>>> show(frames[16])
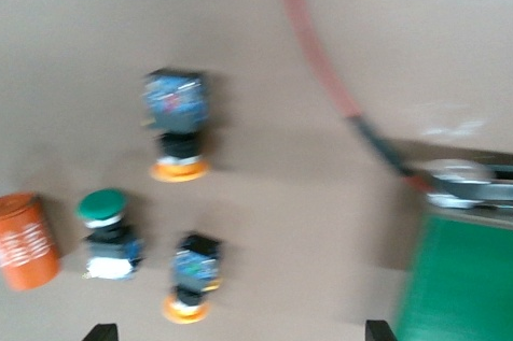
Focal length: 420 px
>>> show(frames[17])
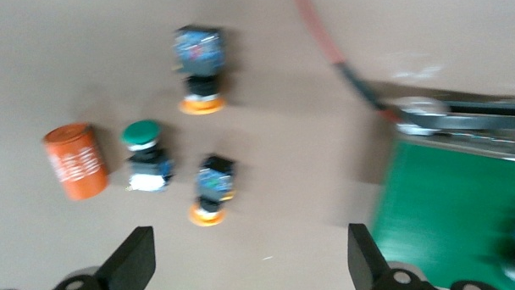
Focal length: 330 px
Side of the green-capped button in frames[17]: left.
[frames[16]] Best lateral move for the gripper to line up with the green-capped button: left.
